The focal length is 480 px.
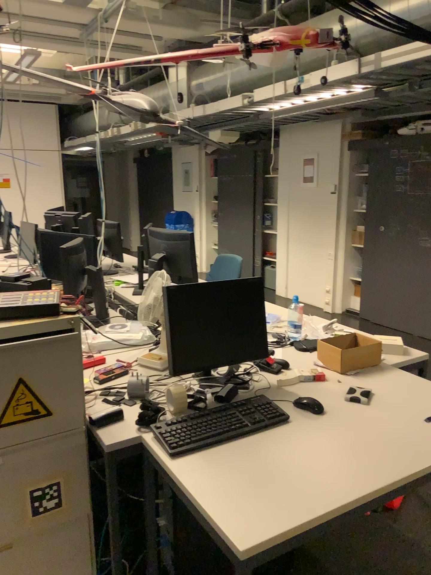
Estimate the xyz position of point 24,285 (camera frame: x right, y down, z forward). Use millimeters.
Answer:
(-690, 15, 1733)

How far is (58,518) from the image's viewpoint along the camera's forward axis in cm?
164

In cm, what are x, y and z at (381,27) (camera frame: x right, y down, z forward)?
(67, -102, 191)

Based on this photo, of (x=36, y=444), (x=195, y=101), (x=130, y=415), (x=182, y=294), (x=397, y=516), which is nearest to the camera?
(x=36, y=444)

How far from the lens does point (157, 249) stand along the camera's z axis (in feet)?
10.2

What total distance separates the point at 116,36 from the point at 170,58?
2076 millimetres

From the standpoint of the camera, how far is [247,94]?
383cm

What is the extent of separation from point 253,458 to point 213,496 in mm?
209

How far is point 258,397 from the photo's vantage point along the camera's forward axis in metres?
1.81

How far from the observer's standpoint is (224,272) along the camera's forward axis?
146 inches

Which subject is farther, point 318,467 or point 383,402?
point 383,402

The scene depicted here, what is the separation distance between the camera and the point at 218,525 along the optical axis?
1149 mm

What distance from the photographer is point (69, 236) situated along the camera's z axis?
3.30m

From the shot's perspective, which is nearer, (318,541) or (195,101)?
(318,541)

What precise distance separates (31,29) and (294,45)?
2.90 m

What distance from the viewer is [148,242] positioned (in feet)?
10.5

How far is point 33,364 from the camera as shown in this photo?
59.0 inches

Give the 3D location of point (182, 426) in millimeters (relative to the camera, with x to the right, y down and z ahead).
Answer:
(-107, 475, 1556)

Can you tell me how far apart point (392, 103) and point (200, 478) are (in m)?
3.12

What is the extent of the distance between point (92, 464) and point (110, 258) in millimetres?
2645

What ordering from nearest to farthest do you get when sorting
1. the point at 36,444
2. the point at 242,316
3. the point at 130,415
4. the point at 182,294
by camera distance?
the point at 36,444, the point at 130,415, the point at 182,294, the point at 242,316

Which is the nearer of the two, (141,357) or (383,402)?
(383,402)

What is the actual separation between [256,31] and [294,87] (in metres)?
1.34
